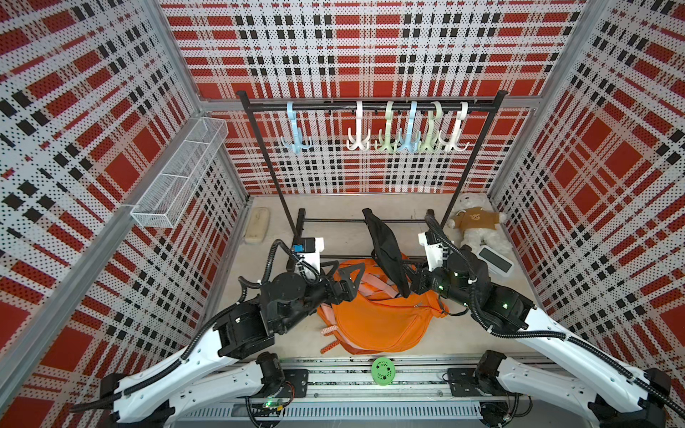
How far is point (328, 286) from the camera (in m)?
0.522
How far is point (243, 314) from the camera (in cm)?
45.7
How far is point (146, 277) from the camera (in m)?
0.701
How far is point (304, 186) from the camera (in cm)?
126.3
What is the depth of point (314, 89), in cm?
89.1
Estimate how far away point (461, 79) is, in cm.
86.9
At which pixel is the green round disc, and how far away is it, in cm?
(383, 370), 73.3 cm
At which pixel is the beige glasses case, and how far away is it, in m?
(259, 218), 1.100 m
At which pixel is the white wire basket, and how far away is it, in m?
(163, 203), 0.695 m
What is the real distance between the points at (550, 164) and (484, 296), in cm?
66.2
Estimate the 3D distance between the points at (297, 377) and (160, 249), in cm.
54.0
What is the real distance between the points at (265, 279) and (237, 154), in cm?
83.9
